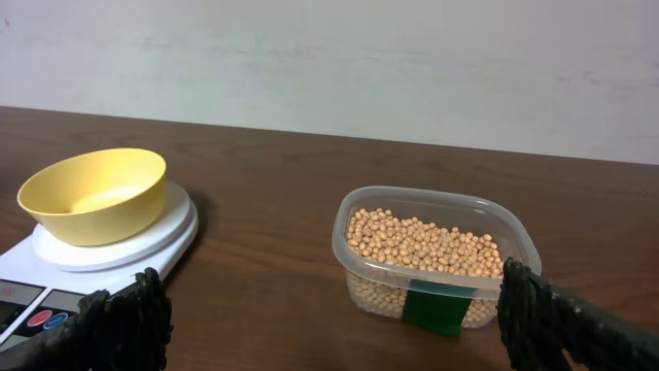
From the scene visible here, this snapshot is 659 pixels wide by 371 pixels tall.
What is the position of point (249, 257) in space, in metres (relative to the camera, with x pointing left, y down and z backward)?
(0.079, 0.076, -0.346)

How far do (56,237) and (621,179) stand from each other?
0.728 metres

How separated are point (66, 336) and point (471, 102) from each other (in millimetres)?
597

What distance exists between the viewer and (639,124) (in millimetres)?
536

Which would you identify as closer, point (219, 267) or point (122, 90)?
point (219, 267)

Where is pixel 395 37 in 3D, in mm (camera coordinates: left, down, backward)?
(-110, -231, -527)

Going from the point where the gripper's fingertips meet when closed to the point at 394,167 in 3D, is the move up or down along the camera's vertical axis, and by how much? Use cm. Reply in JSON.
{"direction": "up", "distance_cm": 6.0}

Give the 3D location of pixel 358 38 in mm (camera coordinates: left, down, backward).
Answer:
(-52, -233, -535)

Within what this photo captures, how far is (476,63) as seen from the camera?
52.7 cm

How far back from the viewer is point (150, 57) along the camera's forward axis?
0.597 m

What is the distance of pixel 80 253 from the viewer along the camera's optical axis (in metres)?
0.292

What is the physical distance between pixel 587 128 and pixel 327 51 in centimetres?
45.0

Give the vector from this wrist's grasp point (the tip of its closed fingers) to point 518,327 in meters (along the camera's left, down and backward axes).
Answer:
(-0.051, 0.003, 0.007)

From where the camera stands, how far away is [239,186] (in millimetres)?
466

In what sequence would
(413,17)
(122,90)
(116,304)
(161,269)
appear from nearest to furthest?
(116,304) < (161,269) < (413,17) < (122,90)

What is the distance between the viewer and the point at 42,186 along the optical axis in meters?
0.312

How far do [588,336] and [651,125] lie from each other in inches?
26.65

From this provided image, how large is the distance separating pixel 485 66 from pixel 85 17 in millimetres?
683

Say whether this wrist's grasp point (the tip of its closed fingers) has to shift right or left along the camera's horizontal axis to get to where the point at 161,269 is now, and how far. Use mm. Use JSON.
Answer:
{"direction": "left", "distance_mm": 149}

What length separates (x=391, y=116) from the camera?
0.590 meters

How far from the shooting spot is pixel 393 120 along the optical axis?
0.592 meters

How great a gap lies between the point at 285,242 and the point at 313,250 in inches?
1.29

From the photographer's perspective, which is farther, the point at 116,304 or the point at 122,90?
the point at 122,90

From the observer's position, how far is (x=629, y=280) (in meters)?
0.332

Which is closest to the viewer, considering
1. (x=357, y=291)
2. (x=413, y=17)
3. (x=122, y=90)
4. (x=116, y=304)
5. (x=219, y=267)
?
(x=116, y=304)

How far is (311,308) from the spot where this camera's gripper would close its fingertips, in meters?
0.213
